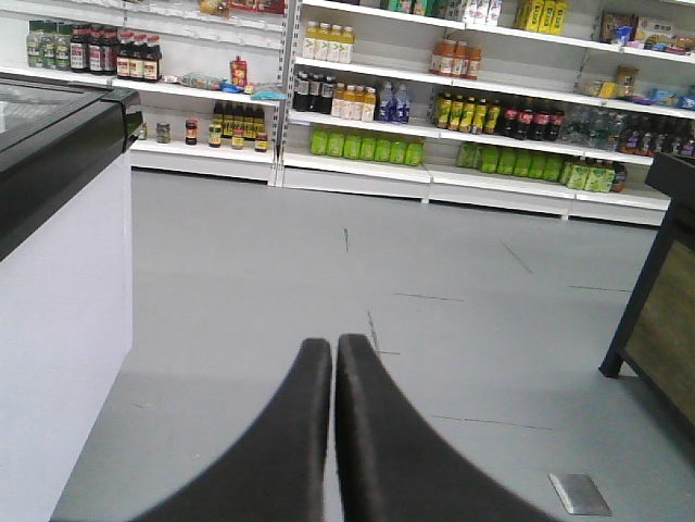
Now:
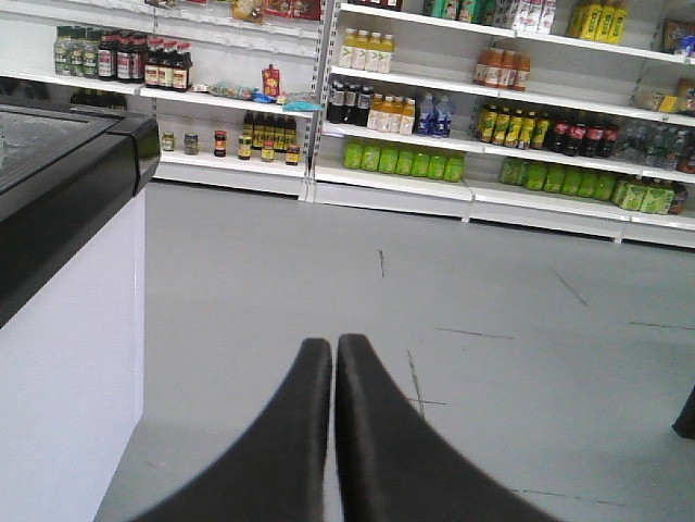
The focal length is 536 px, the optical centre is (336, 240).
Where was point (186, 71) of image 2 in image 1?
[156, 62]
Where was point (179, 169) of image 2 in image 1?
[153, 156]
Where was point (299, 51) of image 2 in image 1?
[264, 43]
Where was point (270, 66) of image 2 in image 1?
[238, 58]
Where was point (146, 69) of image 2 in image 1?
[117, 61]
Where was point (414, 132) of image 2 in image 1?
[375, 119]
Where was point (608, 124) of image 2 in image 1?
[554, 110]
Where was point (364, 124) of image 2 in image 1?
[328, 112]
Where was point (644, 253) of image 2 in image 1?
[588, 228]
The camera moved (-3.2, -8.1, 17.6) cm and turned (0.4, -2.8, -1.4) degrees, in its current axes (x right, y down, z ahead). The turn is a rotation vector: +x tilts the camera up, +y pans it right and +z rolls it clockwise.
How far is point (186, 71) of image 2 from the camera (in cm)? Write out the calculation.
In image 1: (156, 62)
Lens distortion: small
With the camera's turn undone = (156, 62) rotated by (-0.4, 2.8, 1.4) degrees = (189, 65)
Disparity in y = 65 - 71 = -6 px, too small to triangulate
Depth ≈ 276.0 cm
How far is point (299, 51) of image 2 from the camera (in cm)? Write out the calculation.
In image 1: (264, 43)
Lens distortion: small
With the camera's turn undone = (264, 43) rotated by (-0.4, 2.8, 1.4) degrees = (295, 47)
Disparity in x = 295 - 299 = -4 px, too small to triangulate
Depth ≈ 297.0 cm
